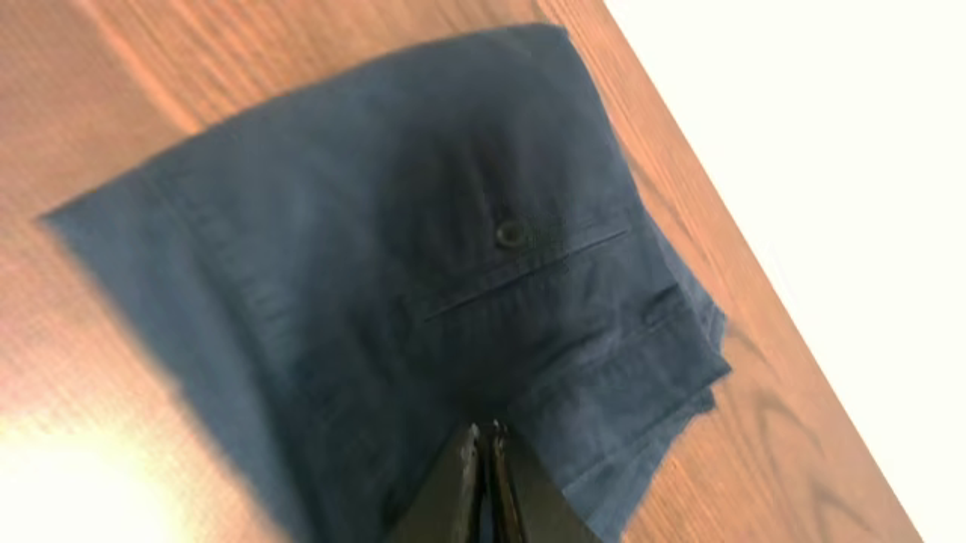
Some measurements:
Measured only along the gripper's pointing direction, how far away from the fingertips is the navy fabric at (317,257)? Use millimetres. 124 mm.
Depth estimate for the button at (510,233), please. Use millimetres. 241 mm.
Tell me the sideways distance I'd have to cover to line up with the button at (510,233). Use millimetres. Right by 12 mm.
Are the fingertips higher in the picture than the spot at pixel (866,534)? Yes.
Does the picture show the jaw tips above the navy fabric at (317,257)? No.
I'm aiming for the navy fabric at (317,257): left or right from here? Left.
